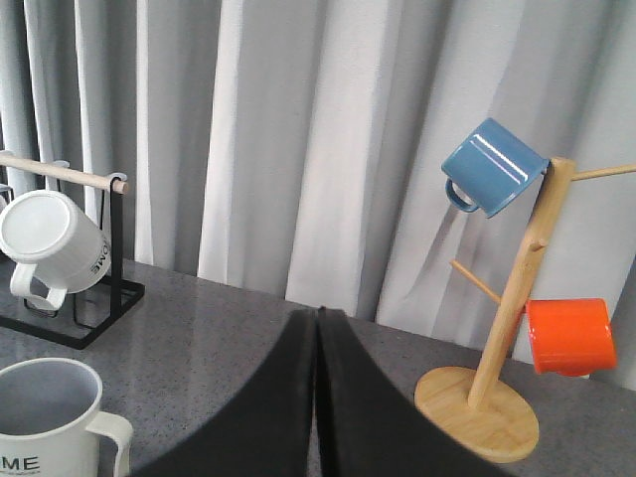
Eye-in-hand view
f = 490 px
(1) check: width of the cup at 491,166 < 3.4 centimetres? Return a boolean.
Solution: False
